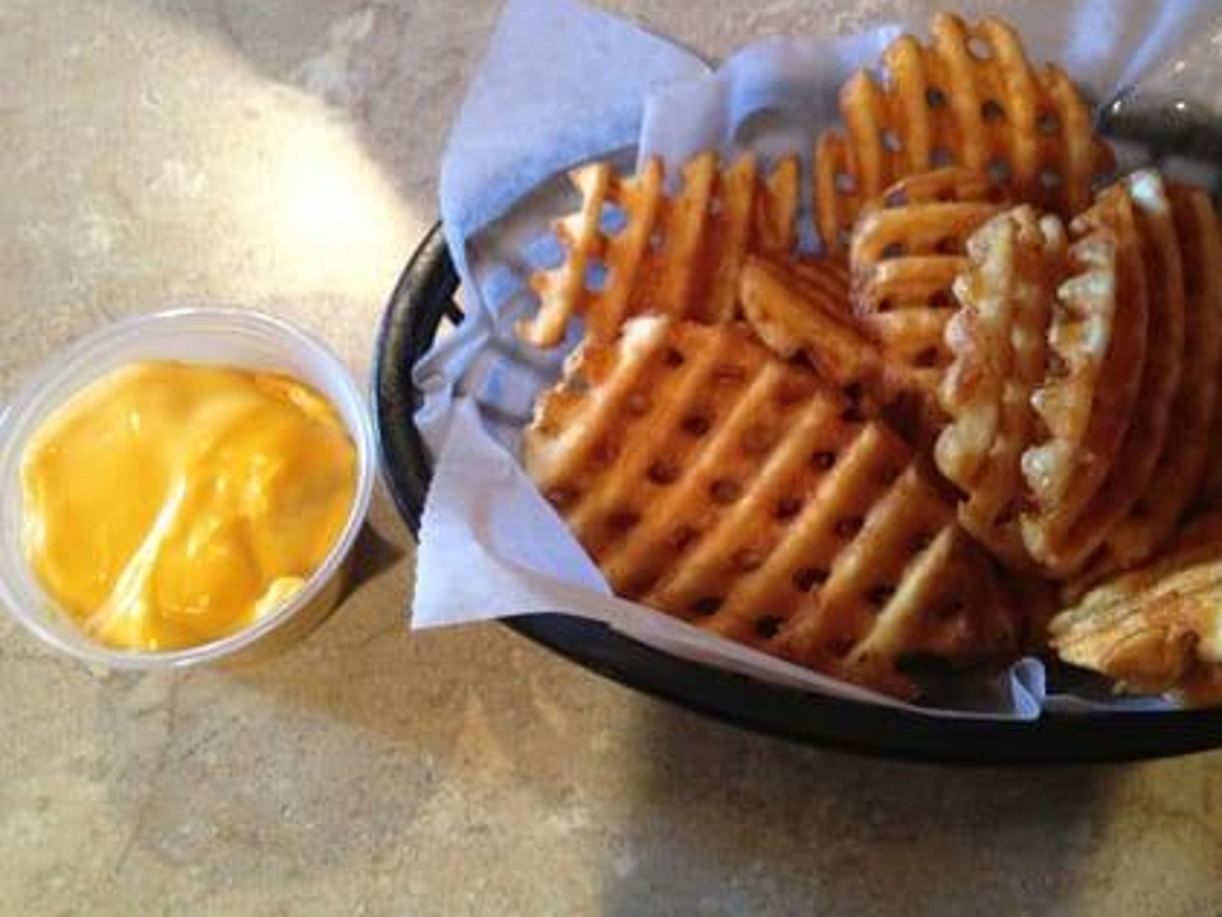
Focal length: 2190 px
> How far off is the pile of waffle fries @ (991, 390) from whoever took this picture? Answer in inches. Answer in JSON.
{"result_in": 14.2}
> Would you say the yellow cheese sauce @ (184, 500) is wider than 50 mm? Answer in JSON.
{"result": true}
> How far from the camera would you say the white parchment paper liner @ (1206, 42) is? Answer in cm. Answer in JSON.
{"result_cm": 45.2}
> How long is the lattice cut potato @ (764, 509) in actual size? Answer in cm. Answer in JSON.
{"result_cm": 9.2}
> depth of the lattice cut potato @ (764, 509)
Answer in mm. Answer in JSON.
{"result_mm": 375}
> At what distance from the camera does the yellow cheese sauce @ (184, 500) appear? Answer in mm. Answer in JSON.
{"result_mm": 408}
